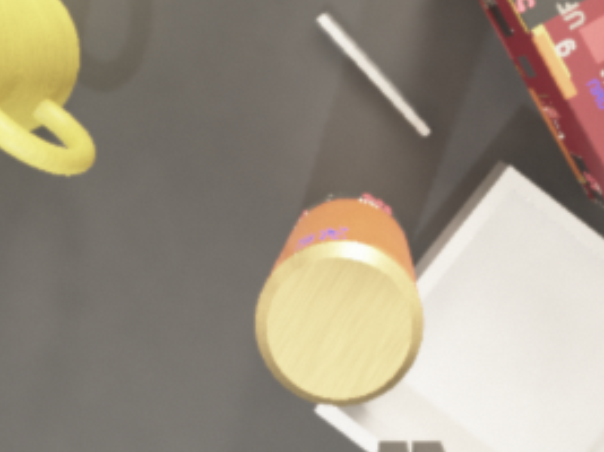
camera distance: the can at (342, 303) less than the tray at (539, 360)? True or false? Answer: True.
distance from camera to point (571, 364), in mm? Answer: 401
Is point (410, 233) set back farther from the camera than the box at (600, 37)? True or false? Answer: True.
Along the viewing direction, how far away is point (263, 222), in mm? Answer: 404
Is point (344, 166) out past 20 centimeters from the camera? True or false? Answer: True.
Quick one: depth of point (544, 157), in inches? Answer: 15.3
